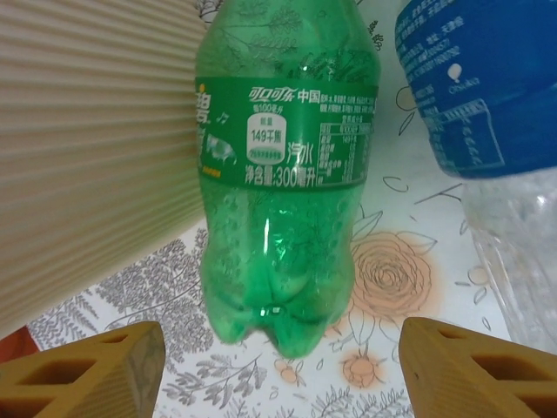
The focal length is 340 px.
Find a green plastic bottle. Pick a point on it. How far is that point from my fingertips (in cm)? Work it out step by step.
Where the fingertips would meet: pixel (281, 336), depth ≈ 9.3 cm
Green plastic bottle: pixel (287, 82), depth ≈ 9.1 cm
Ahead = object depth − fingertip depth = 9.1 − 9.3 = -0.2 cm
Right of the fingertips ≈ 0.2 cm
Down from the fingertips ≈ -6.9 cm
Total distance = √(ahead² + right² + down²) = √((-0.2)² + 0.2² + (-6.9)²) = 6.9 cm
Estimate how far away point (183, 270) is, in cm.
21.5
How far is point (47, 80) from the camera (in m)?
0.077
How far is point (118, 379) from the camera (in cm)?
7.0
